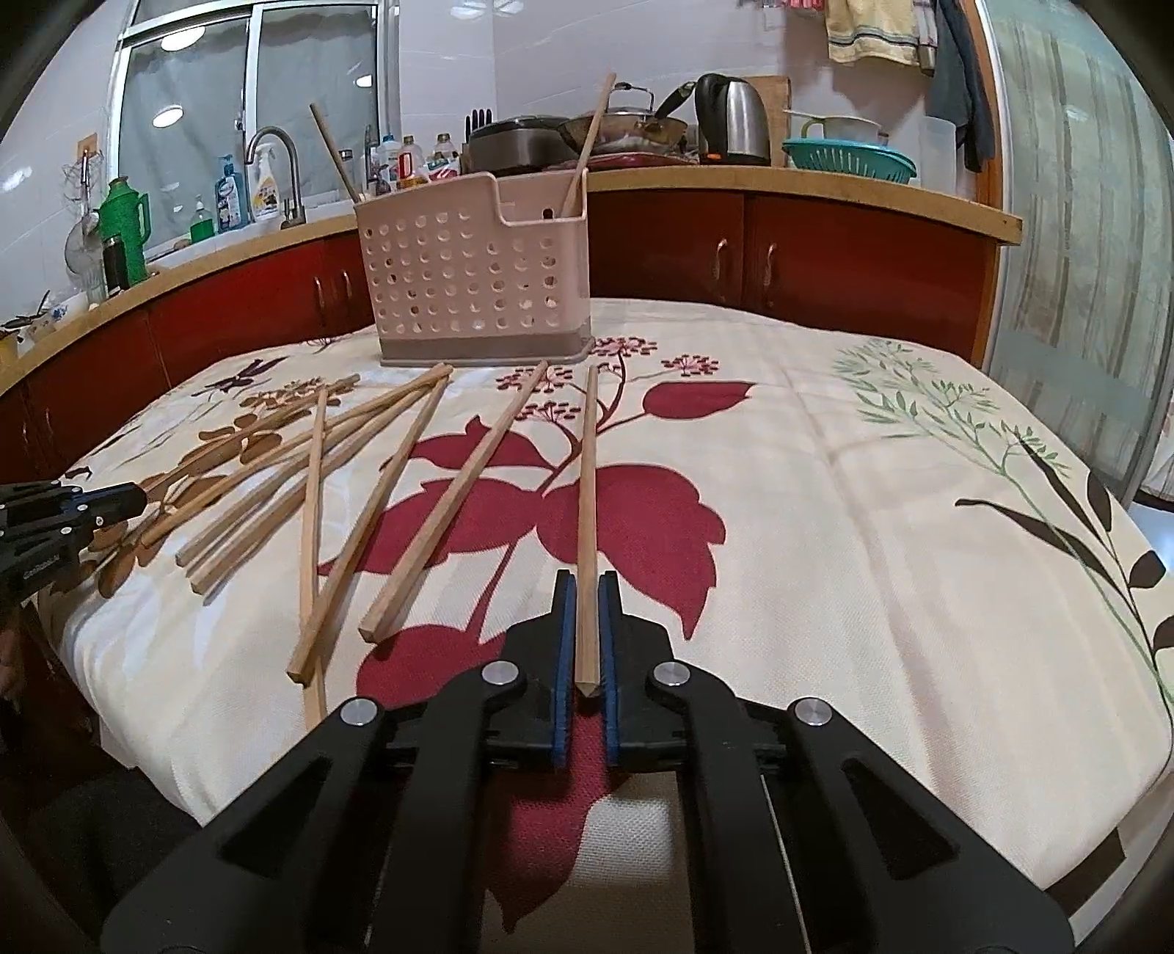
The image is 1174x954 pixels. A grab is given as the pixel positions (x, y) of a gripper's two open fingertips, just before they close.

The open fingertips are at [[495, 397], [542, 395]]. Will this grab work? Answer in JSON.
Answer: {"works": false, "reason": "misses"}

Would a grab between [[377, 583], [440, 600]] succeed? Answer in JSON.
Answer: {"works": false, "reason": "off_balance"}

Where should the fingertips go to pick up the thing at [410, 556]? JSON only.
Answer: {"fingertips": [[430, 492], [491, 495]]}

